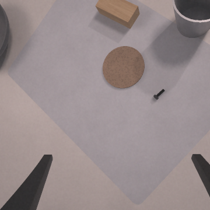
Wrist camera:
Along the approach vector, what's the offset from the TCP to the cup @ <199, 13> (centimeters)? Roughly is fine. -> 28 centimeters
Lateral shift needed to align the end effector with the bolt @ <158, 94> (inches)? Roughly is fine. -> Right by 3 inches
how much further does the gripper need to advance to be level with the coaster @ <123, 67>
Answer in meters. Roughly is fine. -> 0.26 meters
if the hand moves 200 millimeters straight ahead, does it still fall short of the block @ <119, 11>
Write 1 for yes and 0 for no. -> 1
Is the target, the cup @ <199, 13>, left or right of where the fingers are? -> Right
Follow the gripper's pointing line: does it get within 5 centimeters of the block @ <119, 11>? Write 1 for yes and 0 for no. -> 0
